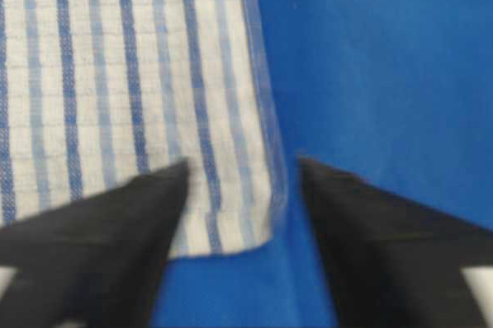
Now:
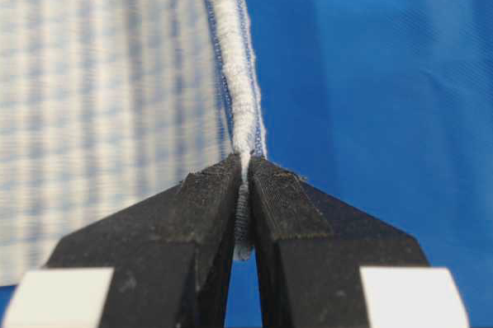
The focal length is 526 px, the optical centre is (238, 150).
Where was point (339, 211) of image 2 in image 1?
on the gripper
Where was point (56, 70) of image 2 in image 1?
out of view
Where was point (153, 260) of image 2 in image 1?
on the gripper
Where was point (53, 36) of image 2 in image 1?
out of view
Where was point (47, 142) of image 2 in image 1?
out of view
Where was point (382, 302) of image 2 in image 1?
on the gripper
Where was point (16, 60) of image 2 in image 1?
out of view
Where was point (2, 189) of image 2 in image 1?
out of view
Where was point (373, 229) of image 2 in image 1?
on the gripper
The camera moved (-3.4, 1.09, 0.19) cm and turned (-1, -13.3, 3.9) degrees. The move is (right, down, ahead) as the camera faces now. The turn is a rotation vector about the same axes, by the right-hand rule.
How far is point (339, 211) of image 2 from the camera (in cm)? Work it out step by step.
In image 1: it moves with the camera, so can't triangulate
Depth by eye ≈ 10.7 cm
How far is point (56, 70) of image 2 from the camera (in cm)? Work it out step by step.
In image 1: out of view, so can't triangulate
Depth by eye ≈ 23.7 cm
